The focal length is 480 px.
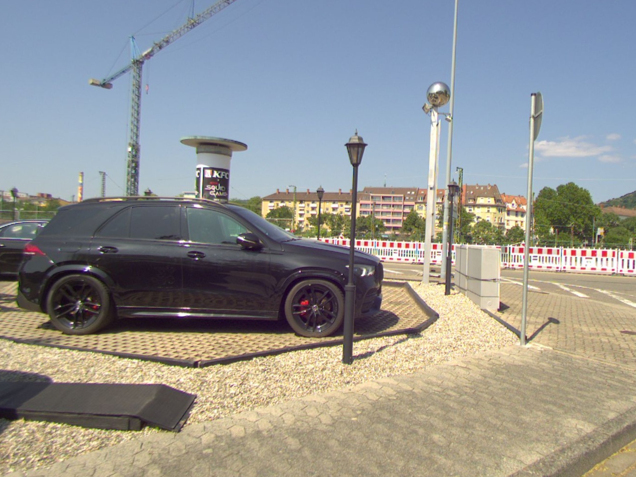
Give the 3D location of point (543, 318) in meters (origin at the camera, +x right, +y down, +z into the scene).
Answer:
(3.78, 1.29, 7.81)

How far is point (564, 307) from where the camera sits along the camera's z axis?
955 centimetres

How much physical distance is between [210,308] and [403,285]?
5.92 metres

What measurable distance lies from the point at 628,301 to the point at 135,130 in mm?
72378

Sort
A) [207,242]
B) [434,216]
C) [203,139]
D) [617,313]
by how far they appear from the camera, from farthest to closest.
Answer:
[203,139] → [434,216] → [617,313] → [207,242]

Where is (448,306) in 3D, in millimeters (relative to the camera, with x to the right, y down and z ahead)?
(2332, 1168, 8478)

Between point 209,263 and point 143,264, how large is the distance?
0.84 meters

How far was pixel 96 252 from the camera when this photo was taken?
21.0ft

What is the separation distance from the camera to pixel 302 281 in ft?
20.5

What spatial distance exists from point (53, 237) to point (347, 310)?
391 cm

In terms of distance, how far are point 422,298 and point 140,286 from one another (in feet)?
16.5

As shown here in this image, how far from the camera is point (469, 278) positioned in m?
9.43

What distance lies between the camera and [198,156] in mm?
18073

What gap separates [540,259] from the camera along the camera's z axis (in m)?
22.0

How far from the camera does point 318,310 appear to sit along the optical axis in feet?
20.6

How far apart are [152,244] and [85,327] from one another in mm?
1275

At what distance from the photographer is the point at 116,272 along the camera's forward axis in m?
6.42

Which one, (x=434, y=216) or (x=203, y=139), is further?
(x=203, y=139)

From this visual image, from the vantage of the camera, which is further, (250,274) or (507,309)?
(507,309)

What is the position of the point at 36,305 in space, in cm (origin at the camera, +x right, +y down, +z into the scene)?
(-352, 81, 649)

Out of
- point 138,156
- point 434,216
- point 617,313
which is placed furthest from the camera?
point 138,156

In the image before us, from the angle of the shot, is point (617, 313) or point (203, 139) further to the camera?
point (203, 139)

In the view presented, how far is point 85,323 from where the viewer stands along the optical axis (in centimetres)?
628
